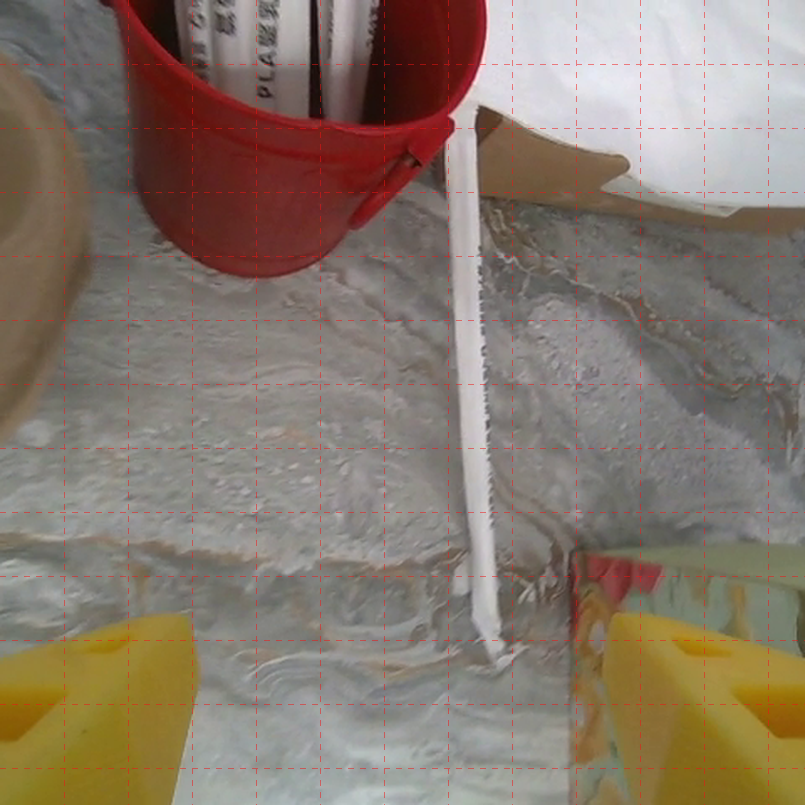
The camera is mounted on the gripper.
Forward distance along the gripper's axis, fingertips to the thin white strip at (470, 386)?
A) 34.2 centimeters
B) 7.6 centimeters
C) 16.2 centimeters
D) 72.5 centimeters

C

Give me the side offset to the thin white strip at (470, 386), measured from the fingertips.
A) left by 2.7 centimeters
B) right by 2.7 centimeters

B

